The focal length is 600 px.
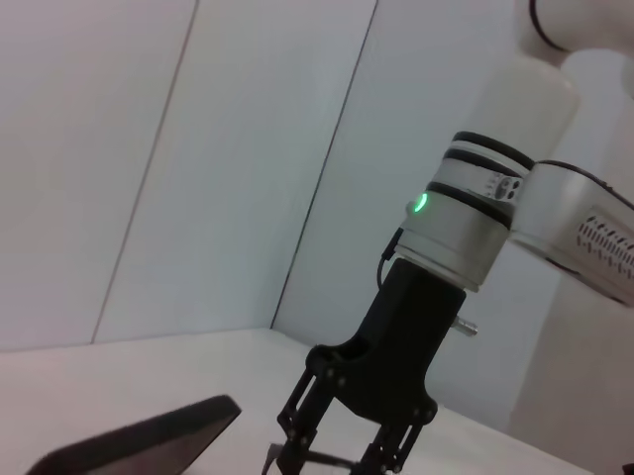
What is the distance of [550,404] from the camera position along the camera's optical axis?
89.4 cm

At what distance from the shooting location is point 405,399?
365 millimetres

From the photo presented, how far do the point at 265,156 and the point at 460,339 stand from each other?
391 mm

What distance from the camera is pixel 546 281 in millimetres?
861

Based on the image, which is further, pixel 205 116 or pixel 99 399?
pixel 205 116

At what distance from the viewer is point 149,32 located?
1.881ft

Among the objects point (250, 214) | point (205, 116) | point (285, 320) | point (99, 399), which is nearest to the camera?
point (99, 399)

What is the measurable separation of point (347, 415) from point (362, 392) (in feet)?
1.149

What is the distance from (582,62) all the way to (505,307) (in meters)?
0.361

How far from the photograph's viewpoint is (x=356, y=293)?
96.0 cm

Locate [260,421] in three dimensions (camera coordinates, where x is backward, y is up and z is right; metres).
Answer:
(-0.588, -0.176, -0.049)

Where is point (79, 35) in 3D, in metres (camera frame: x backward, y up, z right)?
(-0.510, 0.172, -0.193)

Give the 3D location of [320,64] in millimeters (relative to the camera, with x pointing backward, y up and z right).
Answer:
(-875, 254, 14)

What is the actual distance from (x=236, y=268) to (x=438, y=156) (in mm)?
349

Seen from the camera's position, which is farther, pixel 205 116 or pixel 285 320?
pixel 285 320

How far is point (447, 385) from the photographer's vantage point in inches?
35.41

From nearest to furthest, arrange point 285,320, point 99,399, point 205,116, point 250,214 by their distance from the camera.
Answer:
point 99,399 < point 205,116 < point 250,214 < point 285,320

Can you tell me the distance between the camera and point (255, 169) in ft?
2.673

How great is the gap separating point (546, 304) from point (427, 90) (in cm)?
36.2

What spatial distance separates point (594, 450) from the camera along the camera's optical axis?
906 millimetres

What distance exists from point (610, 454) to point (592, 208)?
0.728 metres

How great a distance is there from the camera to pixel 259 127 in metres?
0.790

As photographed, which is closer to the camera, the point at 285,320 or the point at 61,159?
the point at 61,159
